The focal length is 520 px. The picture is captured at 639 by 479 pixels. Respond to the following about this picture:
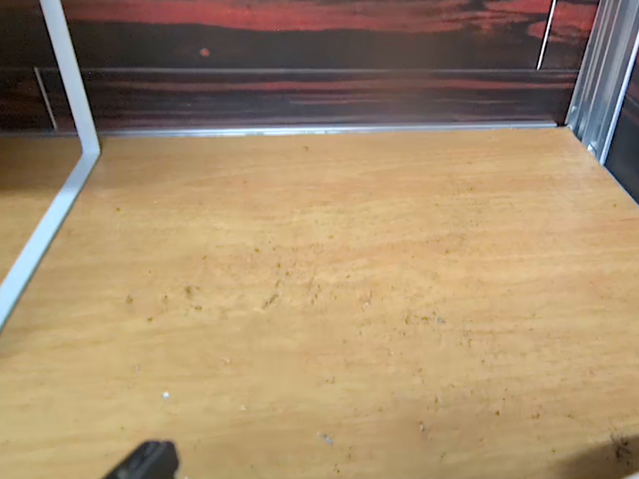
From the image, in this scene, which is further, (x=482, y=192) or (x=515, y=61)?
(x=515, y=61)

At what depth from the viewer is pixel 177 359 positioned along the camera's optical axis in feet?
0.967

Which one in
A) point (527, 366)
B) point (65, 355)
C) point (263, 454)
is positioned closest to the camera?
point (263, 454)

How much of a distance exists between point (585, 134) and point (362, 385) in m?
0.368

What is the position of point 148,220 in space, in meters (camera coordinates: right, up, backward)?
(-0.112, 0.015, -0.384)

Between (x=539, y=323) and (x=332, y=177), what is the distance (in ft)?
0.634

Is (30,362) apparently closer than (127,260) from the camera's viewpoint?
Yes

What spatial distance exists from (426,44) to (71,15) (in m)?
0.299

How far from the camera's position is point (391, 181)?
41.6 centimetres

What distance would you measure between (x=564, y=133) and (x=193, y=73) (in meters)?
0.353

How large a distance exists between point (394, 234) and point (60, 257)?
210 mm

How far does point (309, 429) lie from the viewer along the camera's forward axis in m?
0.261

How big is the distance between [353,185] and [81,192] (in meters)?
0.195

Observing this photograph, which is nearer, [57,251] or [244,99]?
[57,251]

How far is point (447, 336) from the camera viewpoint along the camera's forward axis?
0.976 ft

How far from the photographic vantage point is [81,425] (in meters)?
0.270

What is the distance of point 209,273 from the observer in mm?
342

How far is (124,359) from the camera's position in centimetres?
29.6

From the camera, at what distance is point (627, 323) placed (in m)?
0.300

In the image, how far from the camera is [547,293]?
1.049ft

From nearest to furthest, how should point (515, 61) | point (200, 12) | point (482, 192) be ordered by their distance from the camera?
point (482, 192) → point (200, 12) → point (515, 61)

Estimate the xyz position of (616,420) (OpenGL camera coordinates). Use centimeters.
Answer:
(15.0, -8.5, -25.2)

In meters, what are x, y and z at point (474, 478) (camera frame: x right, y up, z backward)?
(0.071, -0.098, -0.237)
